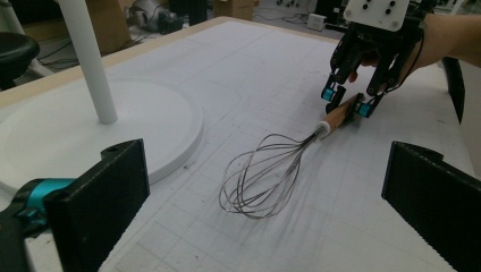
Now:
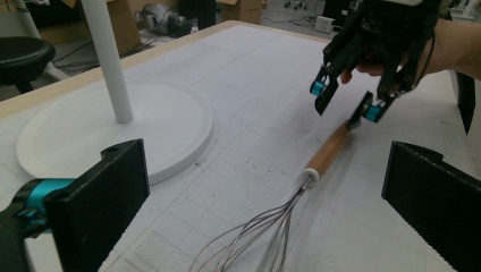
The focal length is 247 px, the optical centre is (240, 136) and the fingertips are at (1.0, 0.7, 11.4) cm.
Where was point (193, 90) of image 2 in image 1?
[182, 88]
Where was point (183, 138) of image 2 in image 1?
[170, 140]
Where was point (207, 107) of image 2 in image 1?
[196, 106]
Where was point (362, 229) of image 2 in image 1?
[360, 235]
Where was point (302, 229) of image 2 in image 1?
[297, 236]
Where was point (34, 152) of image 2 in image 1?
[6, 156]
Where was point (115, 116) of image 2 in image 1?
[97, 116]
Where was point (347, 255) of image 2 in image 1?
[346, 264]
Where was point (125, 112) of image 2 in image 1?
[108, 112]
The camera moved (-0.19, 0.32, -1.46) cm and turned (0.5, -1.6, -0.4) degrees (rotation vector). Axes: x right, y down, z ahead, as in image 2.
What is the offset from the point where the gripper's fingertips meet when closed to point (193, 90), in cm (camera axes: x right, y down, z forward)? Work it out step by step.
Same point in image 1: (182, 88)
Lens distortion: small
With the camera's turn undone = (182, 88) rotated by (-0.5, 1.6, 0.4) degrees = (190, 90)
Shift in x = 190 - 193 = -3 px, too small to triangulate
Depth ≈ 35.9 cm
Right of the camera = (x - centre x) · depth / focal length = (193 - 240) · 35.9 / 247 = -6.8 cm
Down from the camera = (y - centre y) · depth / focal length = (90 - 136) · 35.9 / 247 = -6.7 cm
From the fingertips = (right, down, depth) - fingertips = (-6.8, -6.7, 35.9) - (1.0, 0.7, 11.4) = (-7.8, -7.4, 24.5) cm
Between the fingers? no
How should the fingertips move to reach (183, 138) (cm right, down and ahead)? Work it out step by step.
Same point in image 1: (170, 140)
Lens distortion: small
With the camera's turn undone = (170, 140) rotated by (-0.5, 1.6, 0.4) degrees = (177, 142)
Shift in x = 177 - 183 = -6 px, too small to triangulate
Depth ≈ 27.0 cm
Right of the camera = (x - centre x) · depth / focal length = (183 - 240) · 27.0 / 247 = -6.2 cm
Down from the camera = (y - centre y) · depth / focal length = (138 - 136) · 27.0 / 247 = 0.2 cm
From the fingertips = (right, down, depth) - fingertips = (-6.2, 0.2, 27.0) - (1.0, 0.7, 11.4) = (-7.2, -0.5, 15.6) cm
Between the fingers? no
